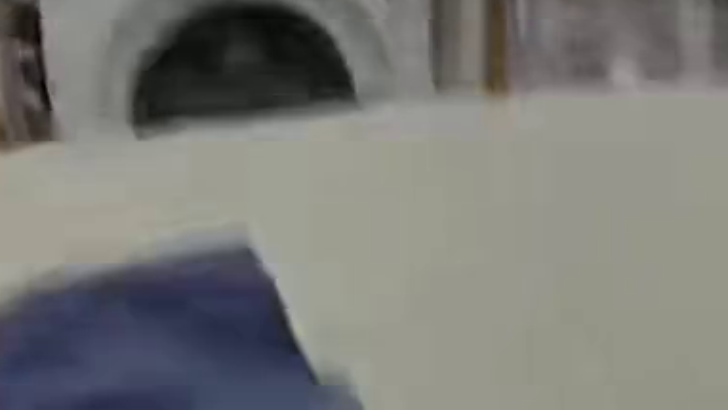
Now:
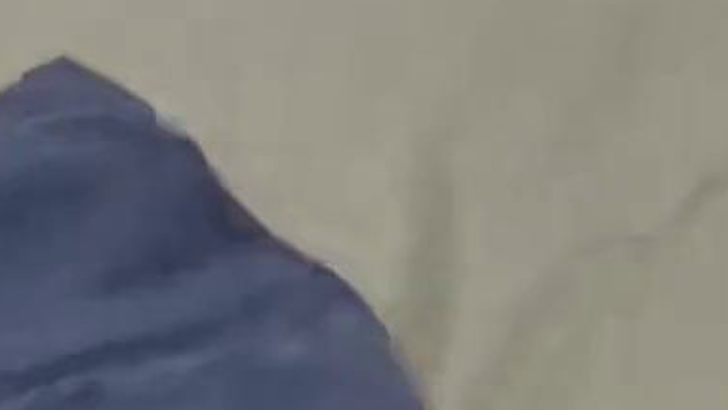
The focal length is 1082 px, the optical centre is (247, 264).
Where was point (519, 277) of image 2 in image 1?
out of view
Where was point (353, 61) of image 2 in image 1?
out of view
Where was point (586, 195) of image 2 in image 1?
out of view
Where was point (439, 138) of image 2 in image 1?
out of view
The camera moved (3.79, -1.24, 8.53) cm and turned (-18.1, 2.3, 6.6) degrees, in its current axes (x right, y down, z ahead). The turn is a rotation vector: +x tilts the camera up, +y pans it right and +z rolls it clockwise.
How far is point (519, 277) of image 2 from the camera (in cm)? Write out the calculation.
Same point in image 1: out of view, so can't triangulate
Depth by eye ≈ 30.6 cm
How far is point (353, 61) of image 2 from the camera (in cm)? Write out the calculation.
Same point in image 1: out of view, so can't triangulate
Depth by eye ≈ 41.7 cm
